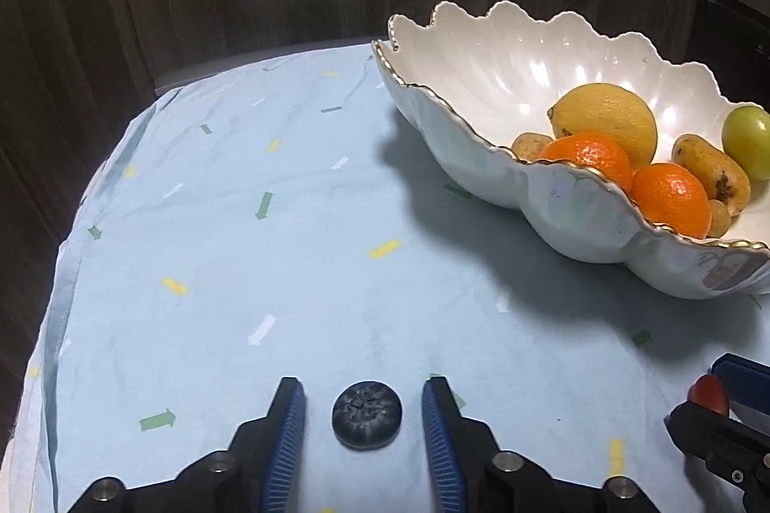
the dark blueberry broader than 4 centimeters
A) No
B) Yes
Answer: A)
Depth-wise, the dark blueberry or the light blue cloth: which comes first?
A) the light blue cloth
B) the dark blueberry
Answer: B)
